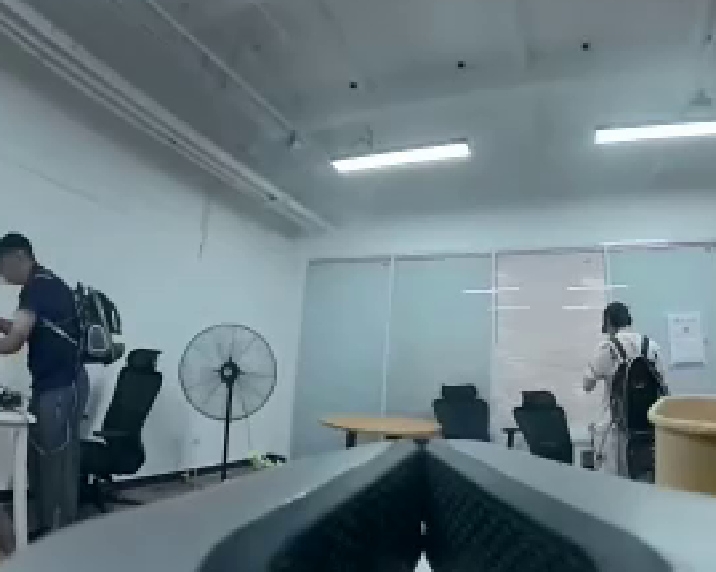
the point at <381, 347>-the point at <89, 440> closer to camera: point at <89, 440>
the point at <483, 232> ↔ the point at <520, 384> distance (meters): 1.6
foreground pick, the point at <416, 216> vs the point at <134, 102>: point at <134, 102>
the point at <483, 232> depth from viewpoint (meters): 4.1
sensor-to-point at <443, 105> distance (meters): 3.4
the point at <520, 384> distance from lens (meters): 3.6
